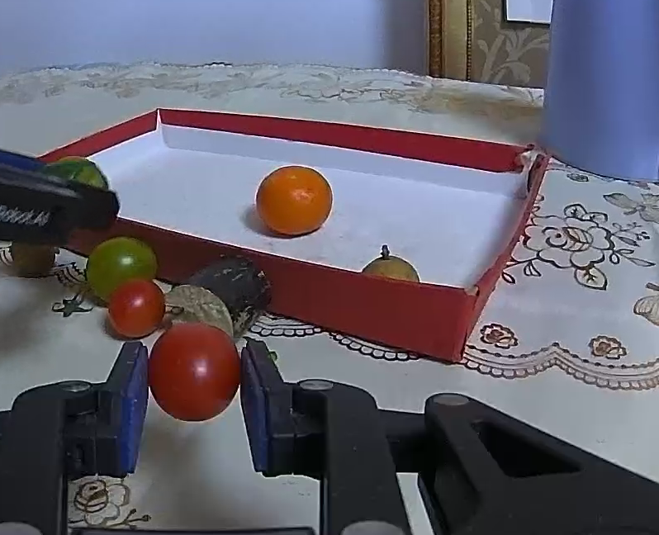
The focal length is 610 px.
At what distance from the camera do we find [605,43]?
41.7 cm

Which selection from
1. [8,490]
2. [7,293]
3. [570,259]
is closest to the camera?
[8,490]

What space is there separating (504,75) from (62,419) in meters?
1.013

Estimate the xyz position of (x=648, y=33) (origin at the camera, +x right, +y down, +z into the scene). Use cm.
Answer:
(25.0, -16.4, 39.7)

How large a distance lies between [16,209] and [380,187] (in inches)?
11.44

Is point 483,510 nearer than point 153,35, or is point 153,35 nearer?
point 483,510

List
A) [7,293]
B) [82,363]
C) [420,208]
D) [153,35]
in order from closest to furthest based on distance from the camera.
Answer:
[82,363], [7,293], [420,208], [153,35]

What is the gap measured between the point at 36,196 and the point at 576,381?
0.716ft

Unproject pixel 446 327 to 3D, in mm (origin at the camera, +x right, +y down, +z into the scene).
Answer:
(49, 25, 251)

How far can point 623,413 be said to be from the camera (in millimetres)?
224

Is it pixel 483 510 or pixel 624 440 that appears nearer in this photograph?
pixel 483 510

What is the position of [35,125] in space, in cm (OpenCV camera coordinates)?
(-31.6, -15.3, 60.2)

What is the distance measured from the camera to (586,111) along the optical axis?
1.470ft

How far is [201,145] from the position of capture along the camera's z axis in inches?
19.48

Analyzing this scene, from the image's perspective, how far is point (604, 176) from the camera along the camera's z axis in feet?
1.489

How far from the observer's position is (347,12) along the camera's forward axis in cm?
105.3

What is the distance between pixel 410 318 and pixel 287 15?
94.7cm

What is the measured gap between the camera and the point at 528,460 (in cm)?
8.1

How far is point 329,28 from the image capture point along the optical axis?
1069mm

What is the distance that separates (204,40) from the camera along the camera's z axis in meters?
1.105

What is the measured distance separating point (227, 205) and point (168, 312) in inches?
5.93

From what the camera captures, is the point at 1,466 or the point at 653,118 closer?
the point at 1,466

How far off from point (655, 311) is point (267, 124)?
312mm
